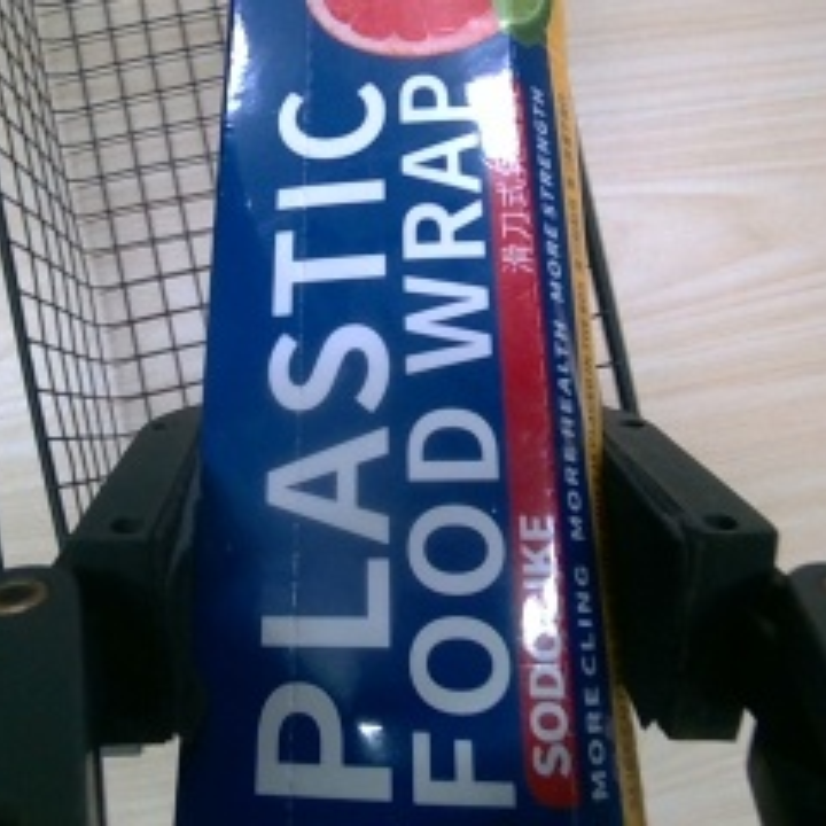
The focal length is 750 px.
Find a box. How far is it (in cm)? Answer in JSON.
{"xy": [414, 696], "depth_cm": 7.6}
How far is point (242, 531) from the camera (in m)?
0.084
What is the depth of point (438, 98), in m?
0.096
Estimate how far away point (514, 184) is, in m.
0.092
